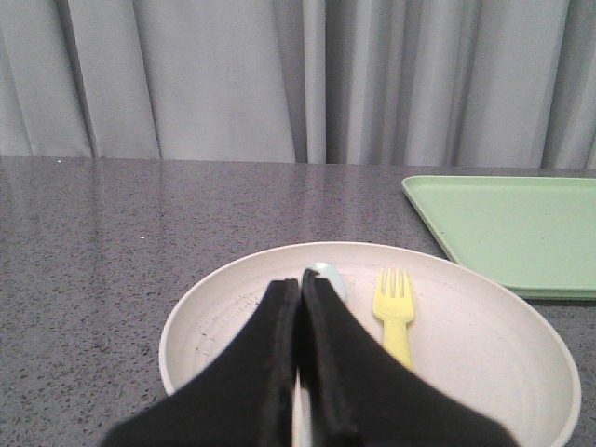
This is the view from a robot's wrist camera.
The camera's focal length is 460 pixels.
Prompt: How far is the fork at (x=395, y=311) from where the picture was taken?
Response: It's 11.3 inches away.

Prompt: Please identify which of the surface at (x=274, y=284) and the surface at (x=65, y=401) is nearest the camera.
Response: The surface at (x=274, y=284) is the nearer one.

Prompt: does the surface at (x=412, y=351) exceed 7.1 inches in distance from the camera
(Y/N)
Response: Y

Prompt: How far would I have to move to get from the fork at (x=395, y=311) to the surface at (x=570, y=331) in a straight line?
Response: Around 4.3 inches, point to point.

